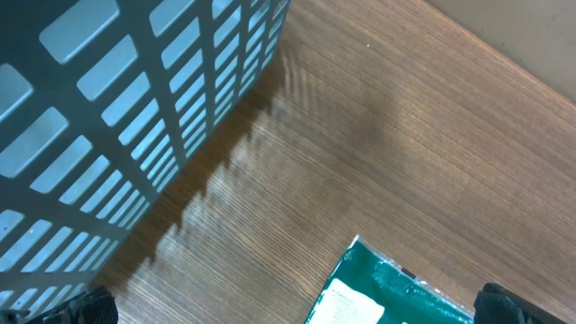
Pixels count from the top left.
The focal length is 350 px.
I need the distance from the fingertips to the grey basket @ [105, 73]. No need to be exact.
107 mm
